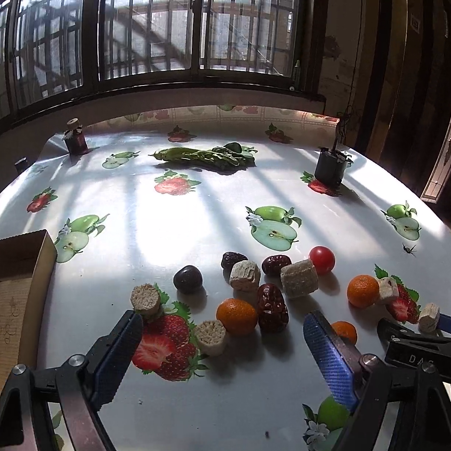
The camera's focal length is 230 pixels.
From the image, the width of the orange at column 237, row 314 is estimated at 2.7 cm.
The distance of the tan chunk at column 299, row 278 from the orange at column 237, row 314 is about 6.7 cm.
